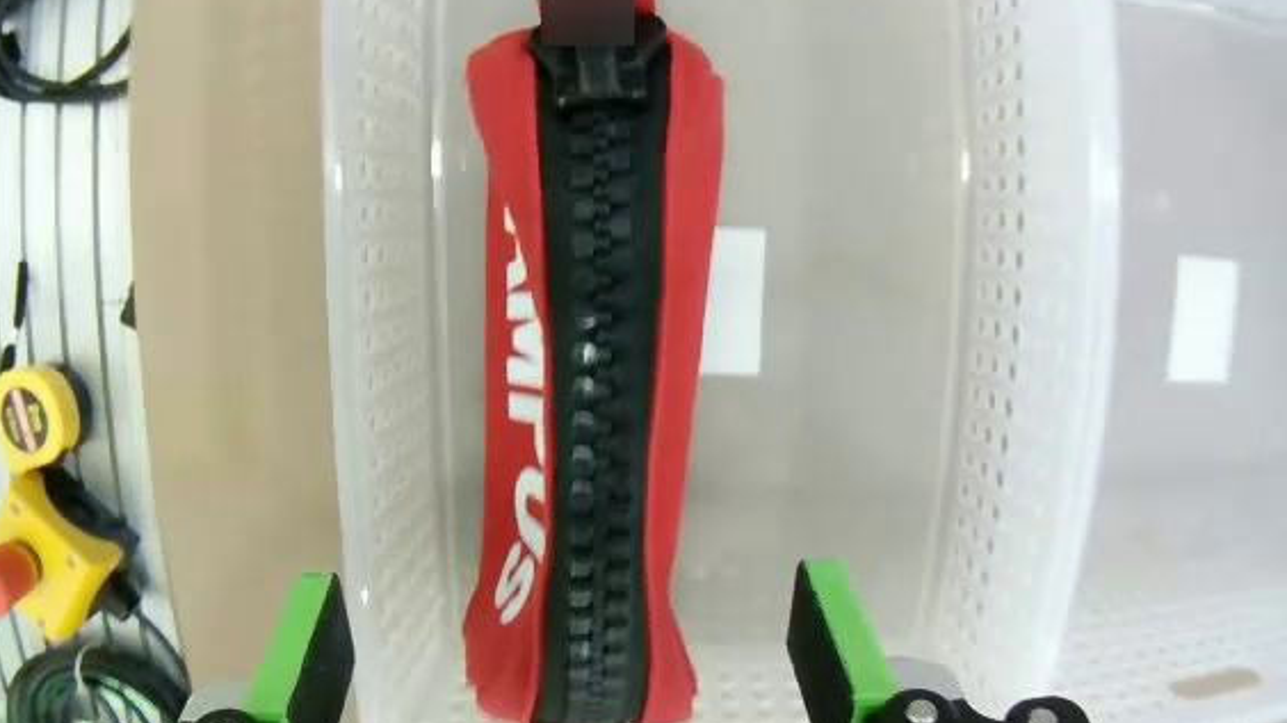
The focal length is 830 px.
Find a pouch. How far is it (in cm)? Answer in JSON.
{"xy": [592, 407], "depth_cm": 18.4}
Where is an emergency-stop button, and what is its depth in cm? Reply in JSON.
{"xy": [35, 543], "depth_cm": 41.0}
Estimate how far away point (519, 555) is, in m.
0.22
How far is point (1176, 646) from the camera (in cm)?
26.3
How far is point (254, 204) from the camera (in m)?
0.29
